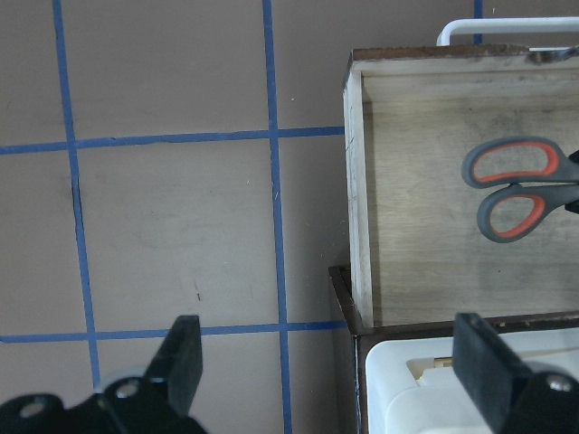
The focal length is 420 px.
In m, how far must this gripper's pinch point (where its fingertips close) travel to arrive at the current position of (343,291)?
0.250

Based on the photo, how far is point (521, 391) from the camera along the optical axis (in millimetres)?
100

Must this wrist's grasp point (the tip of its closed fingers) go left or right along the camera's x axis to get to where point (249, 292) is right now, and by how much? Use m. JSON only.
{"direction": "left", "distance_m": 0.069}

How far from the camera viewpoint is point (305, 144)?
1.621 ft

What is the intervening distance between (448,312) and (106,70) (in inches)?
17.74

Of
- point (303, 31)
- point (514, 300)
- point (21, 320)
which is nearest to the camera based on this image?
point (514, 300)

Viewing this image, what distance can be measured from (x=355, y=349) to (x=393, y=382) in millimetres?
53

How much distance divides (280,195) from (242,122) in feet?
0.316

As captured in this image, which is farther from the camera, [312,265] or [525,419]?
[312,265]

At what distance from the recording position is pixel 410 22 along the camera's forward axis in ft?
1.576

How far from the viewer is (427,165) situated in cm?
38.9

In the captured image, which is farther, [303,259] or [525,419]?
[303,259]

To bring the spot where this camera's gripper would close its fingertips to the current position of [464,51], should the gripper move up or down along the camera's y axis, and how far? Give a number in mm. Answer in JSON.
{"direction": "up", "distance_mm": 166}

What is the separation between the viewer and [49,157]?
1.632 ft

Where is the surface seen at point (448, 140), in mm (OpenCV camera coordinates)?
(140, -70, 391)

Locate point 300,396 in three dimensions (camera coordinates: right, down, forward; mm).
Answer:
(5, 225, 526)

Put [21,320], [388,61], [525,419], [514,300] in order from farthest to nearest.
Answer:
[21,320] > [514,300] > [388,61] > [525,419]

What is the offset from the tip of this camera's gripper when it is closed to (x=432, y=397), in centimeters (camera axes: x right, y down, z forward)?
(6.3, 6.0, 7.0)

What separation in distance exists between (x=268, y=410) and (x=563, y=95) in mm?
476

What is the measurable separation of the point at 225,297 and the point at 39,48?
0.361 meters

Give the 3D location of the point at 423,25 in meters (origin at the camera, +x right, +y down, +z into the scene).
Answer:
(0.145, -0.217, 0.481)

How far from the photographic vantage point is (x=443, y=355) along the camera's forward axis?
0.275 m

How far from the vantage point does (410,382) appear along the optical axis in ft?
0.813

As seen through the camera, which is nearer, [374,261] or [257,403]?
[374,261]

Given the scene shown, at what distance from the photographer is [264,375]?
52.4 centimetres

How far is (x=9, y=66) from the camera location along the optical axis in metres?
0.486

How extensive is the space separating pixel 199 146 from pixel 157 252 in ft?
0.452
